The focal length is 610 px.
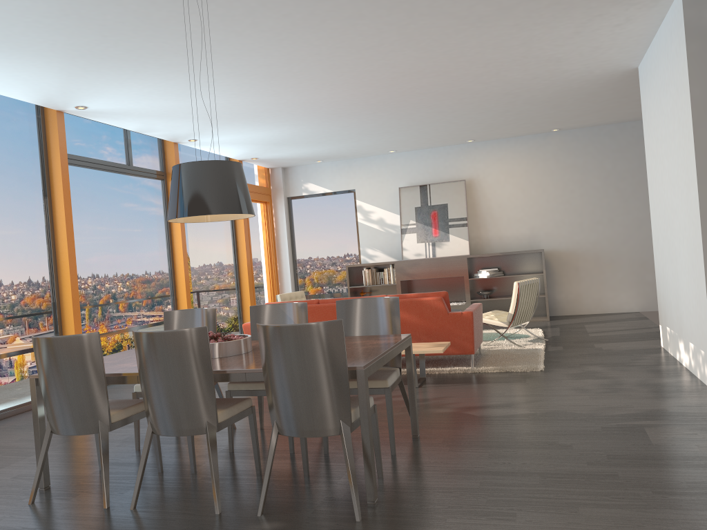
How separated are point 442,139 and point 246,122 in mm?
3749

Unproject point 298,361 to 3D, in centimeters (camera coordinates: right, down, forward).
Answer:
(-27, 50, 301)

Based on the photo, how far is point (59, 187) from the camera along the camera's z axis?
6.68 m

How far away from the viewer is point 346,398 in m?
3.07

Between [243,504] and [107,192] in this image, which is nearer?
[243,504]

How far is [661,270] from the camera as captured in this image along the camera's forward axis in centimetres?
649

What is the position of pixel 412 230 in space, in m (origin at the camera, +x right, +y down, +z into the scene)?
(1.06, -0.53, 10.95)

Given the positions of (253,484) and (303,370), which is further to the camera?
(253,484)

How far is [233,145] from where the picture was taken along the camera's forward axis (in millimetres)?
9396

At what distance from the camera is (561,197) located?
10.5 meters

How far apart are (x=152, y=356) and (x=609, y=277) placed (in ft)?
29.0

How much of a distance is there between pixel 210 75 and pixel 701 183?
14.5 feet

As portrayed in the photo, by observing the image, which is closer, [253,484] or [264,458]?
[253,484]

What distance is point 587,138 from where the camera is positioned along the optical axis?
33.8 ft

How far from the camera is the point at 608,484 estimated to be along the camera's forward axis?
3.14m

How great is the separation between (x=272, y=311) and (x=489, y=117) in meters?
5.49

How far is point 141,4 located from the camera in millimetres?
4258

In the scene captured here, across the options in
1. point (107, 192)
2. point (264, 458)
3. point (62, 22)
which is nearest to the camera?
point (264, 458)

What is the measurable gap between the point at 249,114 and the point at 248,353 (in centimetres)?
442

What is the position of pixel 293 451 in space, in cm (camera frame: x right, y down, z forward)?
(-40, 128, 408)

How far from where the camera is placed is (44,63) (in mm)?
5244

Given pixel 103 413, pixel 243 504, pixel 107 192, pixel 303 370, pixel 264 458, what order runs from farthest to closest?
pixel 107 192 → pixel 264 458 → pixel 103 413 → pixel 243 504 → pixel 303 370

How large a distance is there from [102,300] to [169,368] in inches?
184
